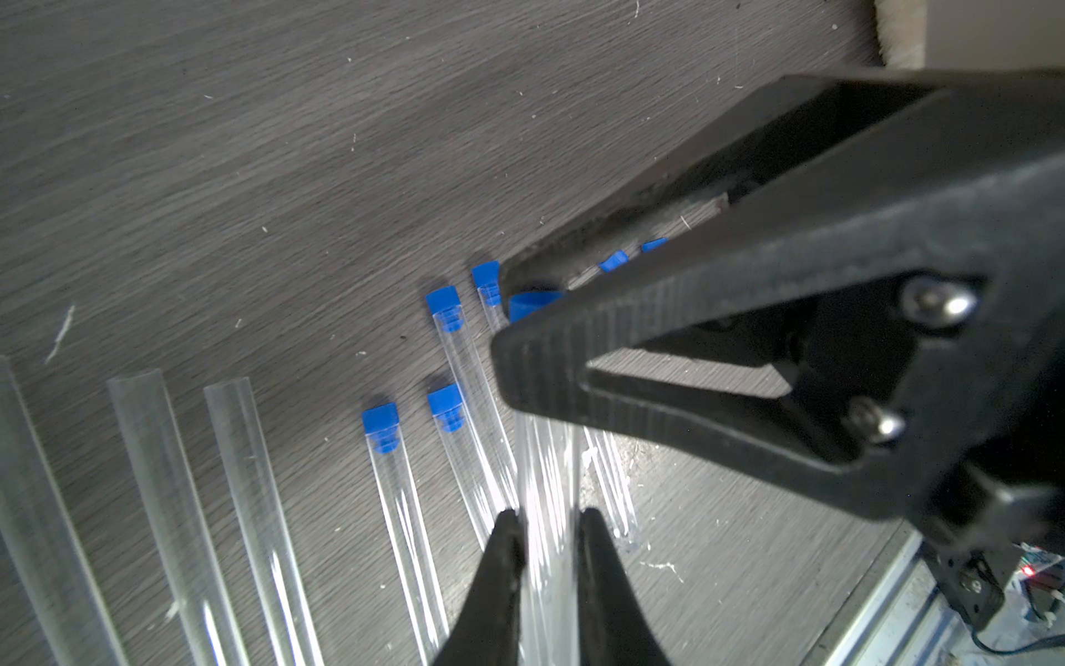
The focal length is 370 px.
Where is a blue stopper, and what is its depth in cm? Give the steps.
Location: (383, 417)
Endpoints: (376, 407), (391, 451)
Size in the image = sqrt((391 - 376)^2 + (451 - 407)^2) = 46 px
Physical size: about 2.2 cm
Depth = focal length * physical size / size in the image = 370 * 2.2 / 46 = 17.7 cm
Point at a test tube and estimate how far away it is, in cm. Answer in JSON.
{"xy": [231, 400], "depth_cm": 16.6}
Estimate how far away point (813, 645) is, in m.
0.246
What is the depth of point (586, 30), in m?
0.238
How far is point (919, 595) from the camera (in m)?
0.277
